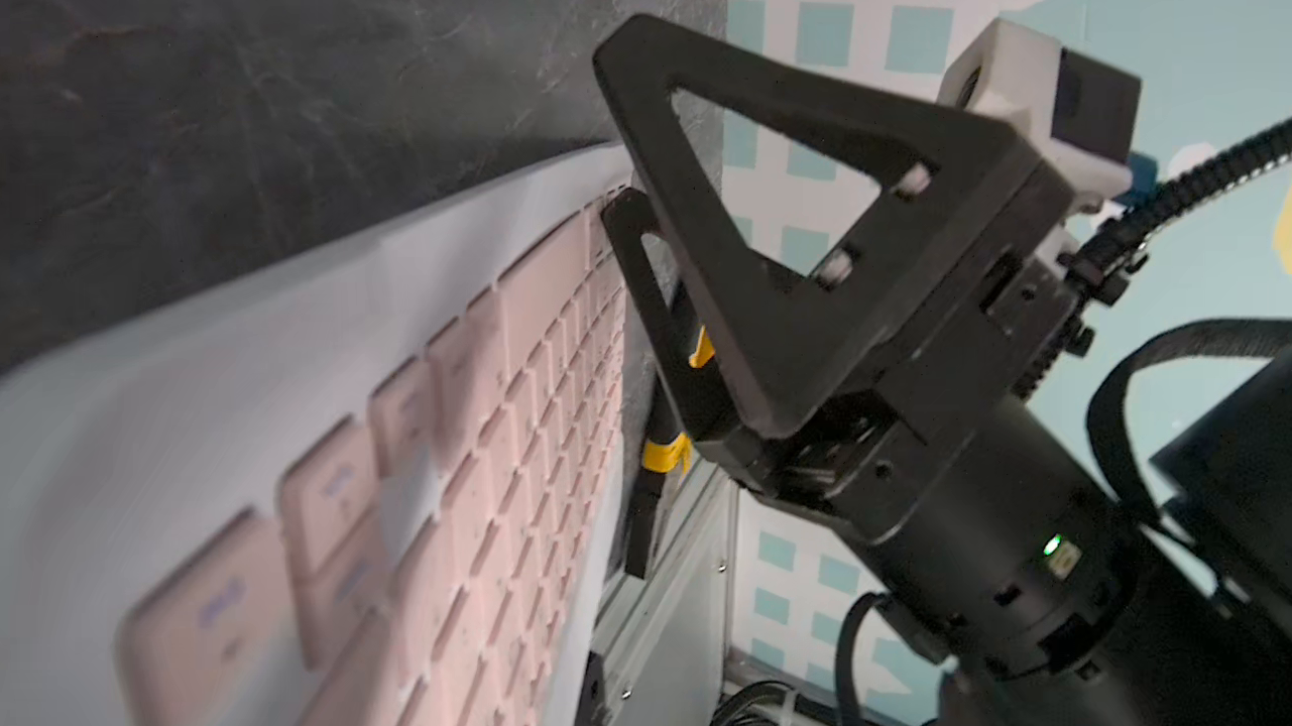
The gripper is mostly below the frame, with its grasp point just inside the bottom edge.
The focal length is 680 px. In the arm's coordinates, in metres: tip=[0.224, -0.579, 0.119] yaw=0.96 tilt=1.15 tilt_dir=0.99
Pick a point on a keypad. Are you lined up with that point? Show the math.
Keypad: at (485, 531)
Spot straight below the gripper: (664, 704)
Error right in the image ≈ 0.017 m, ignoring height (the point only appears left of the landing spot because of the viewpoint)
Error up in the image ≈ 0.000 m
Image right, in the arm's axes = (cos(yaw), sin(yaw)) = (cos(0.96), sin(0.96)) = (0.574, 0.819)
Image up, in the arm's axes = (-sin(yaw), cos(yaw)) = (-0.819, 0.574)
Move = error right × image right + error up × image up = 0.017 × (0.574, 0.819) + 0.000 × (-0.819, 0.574) = (0.010, 0.014) m
Goal = tip + move = (0.224, -0.579) + (0.010, 0.014) = (0.234, -0.565) m
Length of the move = √(0.010² + 0.014²) = 0.017 m
Lined up (within 0.02 m)? 0.017 < 0.02, so yes
